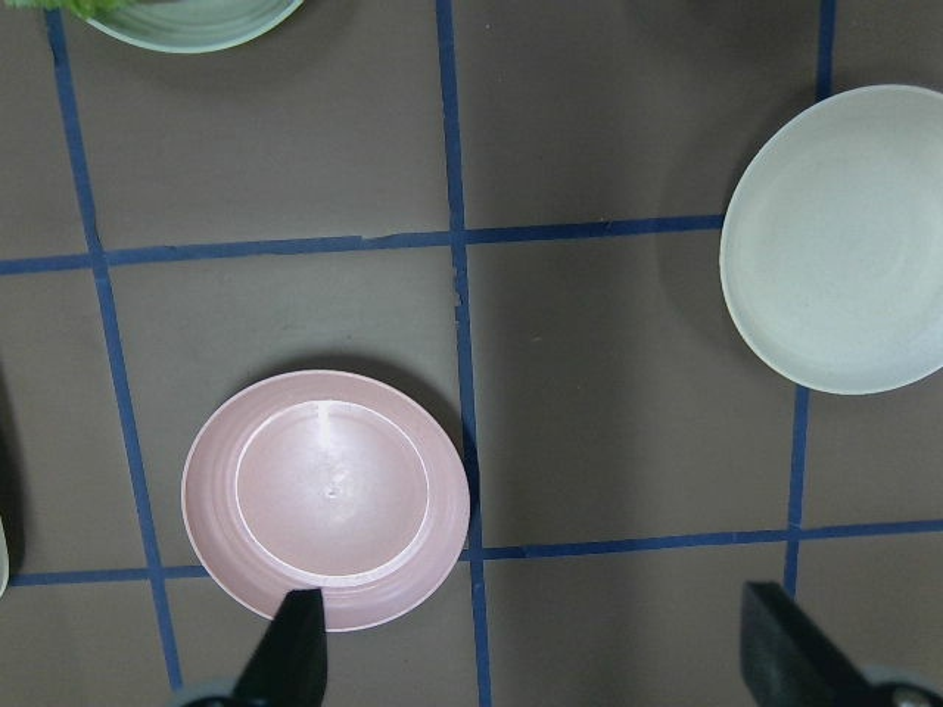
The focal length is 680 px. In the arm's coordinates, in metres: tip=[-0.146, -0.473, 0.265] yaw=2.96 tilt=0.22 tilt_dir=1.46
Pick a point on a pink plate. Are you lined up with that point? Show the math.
Pink plate: at (326, 482)
Where the gripper would land: (487, 305)
Gap right in the image: about -0.110 m
Gap up in the image: about -0.121 m
Image right, in the arm's axes = (cos(yaw), sin(yaw)) = (cos(2.96), sin(2.96)) = (-0.984, 0.181)
Image up, in the arm's axes = (-sin(yaw), cos(yaw)) = (-0.181, -0.984)
Move = gap right * image right + gap up * image up = -0.110 * (-0.984, 0.181) + (-0.121) * (-0.181, -0.984) = (0.130, 0.099) m
New position = tip + move = (-0.146, -0.473) + (0.130, 0.099) = (-0.016, -0.374) m
Distance to move = sqrt(0.130^2 + 0.099^2) = 0.163 m
Lined up (within 0.02 m)? 0.163 >= 0.02, so no
